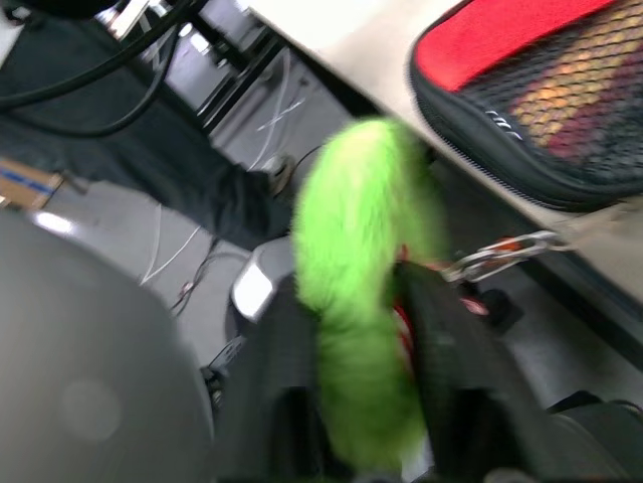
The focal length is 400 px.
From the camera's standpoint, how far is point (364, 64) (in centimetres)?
21.5

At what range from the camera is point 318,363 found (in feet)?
0.241

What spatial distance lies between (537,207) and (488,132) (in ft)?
0.113

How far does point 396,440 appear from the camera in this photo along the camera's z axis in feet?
0.256

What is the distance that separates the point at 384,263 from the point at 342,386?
2.5 centimetres

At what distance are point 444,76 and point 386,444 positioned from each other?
0.132 metres

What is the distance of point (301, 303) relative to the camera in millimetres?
76

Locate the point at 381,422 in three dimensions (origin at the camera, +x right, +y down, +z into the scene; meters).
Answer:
(0.013, 0.035, 0.077)

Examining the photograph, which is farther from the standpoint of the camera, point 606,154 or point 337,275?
point 606,154

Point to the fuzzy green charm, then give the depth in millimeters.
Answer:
(358, 201), 76 millimeters

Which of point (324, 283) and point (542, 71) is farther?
point (542, 71)

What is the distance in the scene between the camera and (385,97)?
0.200 m

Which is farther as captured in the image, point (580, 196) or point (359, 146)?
point (580, 196)

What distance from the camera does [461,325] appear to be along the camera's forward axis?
70 millimetres

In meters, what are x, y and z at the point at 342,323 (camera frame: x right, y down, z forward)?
(0.005, 0.016, 0.075)

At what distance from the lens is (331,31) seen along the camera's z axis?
0.804 feet

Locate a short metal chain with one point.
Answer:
[501, 251]

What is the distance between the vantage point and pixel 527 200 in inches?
5.89
